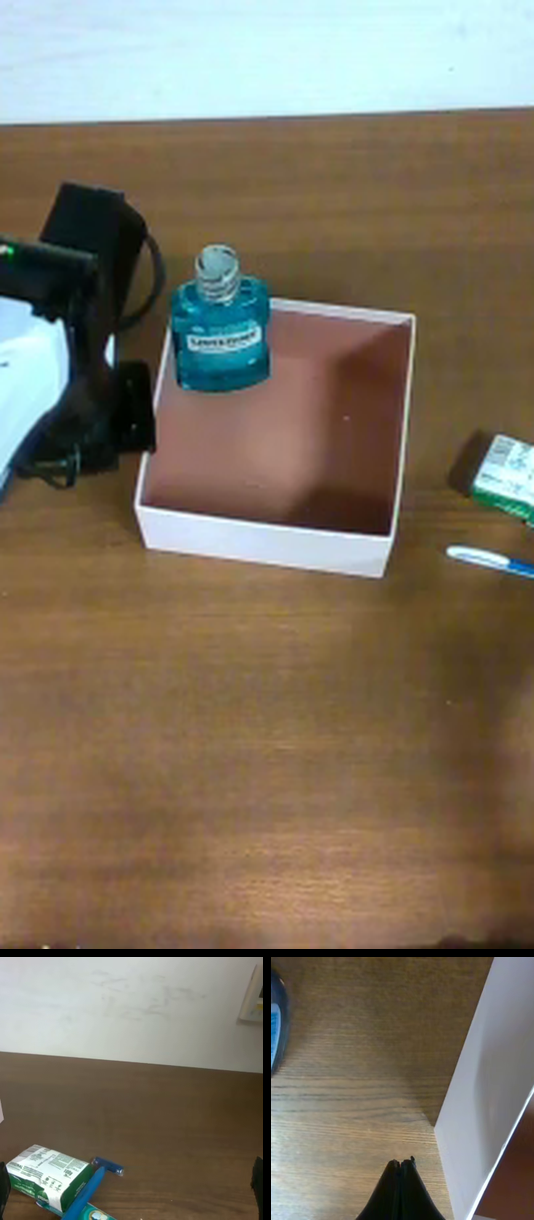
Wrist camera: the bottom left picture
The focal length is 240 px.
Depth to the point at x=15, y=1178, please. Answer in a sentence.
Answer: Seen from the camera, the point at x=15, y=1178 lies at a depth of 25.0 cm.
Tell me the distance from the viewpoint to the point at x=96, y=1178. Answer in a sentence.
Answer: The distance between the lens and the point at x=96, y=1178 is 26.4 cm.
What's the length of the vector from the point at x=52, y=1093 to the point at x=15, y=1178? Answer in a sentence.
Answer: The point at x=15, y=1178 lies at a distance from the point at x=52, y=1093 of about 22.3 cm.
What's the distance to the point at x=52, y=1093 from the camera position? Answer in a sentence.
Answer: Relative to the camera, the point at x=52, y=1093 sits at a depth of 45.3 cm.
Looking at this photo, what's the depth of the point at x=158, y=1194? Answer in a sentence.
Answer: Measured from the camera, the point at x=158, y=1194 is 28.7 cm away.
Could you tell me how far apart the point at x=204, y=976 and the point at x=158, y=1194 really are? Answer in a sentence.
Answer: The distance of the point at x=204, y=976 from the point at x=158, y=1194 is about 47.7 cm.
